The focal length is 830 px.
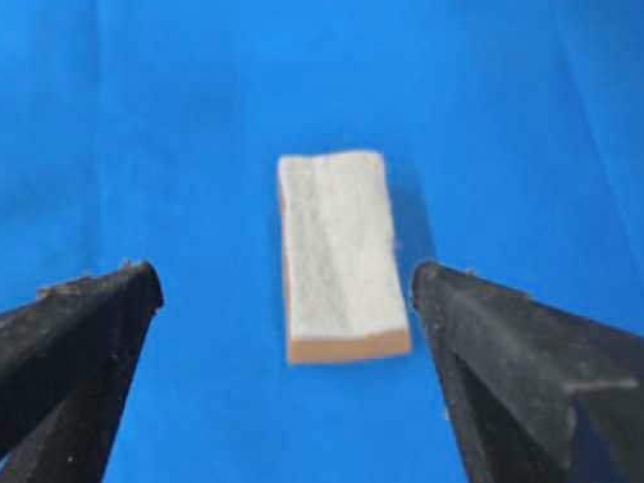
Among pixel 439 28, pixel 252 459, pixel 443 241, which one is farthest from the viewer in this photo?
pixel 439 28

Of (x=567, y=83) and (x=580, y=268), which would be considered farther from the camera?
(x=567, y=83)

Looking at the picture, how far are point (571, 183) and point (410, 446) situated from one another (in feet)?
0.58

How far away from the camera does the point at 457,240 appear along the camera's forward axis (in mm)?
443

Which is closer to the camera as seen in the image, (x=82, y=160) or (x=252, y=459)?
(x=252, y=459)

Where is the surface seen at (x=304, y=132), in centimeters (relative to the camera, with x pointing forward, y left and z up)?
(48.5, 1.0, 6.3)

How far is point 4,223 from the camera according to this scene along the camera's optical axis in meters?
0.46

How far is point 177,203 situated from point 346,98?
4.77 inches

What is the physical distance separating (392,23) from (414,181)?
124 mm

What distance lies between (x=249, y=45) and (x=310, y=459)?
26.9 centimetres

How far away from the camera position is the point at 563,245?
440mm

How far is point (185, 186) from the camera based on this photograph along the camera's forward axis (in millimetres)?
466

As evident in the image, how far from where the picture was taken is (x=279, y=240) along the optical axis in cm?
44.5

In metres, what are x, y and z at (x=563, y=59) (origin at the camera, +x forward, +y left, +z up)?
(0.510, -0.147, 0.110)

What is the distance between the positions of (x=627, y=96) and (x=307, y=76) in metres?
0.19

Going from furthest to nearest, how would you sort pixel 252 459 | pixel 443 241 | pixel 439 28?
pixel 439 28, pixel 443 241, pixel 252 459

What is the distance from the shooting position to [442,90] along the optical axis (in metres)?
0.50

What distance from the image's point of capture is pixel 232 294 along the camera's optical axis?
428 millimetres

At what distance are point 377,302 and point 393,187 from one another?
0.306 feet

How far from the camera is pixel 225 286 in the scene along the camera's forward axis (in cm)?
43.1

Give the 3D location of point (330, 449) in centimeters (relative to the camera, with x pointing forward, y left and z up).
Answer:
(38.2, -0.4, -9.5)

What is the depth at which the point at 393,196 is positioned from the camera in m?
0.46

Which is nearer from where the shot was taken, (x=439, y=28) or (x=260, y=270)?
(x=260, y=270)
